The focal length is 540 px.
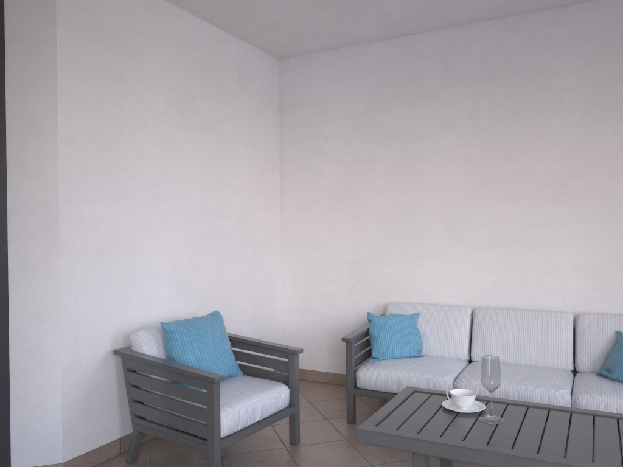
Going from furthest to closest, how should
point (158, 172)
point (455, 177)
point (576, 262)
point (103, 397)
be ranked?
point (455, 177), point (576, 262), point (158, 172), point (103, 397)

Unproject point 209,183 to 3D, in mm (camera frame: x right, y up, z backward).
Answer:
(-760, 374, -4025)

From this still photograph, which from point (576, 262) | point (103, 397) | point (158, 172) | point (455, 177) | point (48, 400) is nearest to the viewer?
point (48, 400)

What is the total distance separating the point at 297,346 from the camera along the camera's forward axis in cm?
485

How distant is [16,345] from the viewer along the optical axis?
284 centimetres

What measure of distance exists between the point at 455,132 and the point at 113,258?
2.65m

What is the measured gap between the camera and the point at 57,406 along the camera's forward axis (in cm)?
290

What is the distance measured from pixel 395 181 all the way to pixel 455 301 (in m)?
1.07

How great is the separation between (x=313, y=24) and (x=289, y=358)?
8.13 feet

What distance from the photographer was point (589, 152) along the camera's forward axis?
374cm

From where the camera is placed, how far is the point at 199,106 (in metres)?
3.93

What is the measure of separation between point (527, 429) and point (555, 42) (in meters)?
2.79

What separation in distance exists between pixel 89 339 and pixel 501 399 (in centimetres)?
225

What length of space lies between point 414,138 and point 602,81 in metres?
1.36

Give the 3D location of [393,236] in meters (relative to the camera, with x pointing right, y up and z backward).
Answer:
(0.67, -0.03, -4.42)

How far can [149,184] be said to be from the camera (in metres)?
3.49

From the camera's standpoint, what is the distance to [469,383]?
3357 millimetres

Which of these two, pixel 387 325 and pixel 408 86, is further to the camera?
pixel 408 86

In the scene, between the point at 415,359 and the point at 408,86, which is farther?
the point at 408,86

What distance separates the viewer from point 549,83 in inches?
152

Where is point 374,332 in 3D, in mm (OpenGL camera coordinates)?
(456, -716, -3907)

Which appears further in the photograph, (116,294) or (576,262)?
(576,262)

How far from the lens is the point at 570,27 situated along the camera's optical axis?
379 centimetres
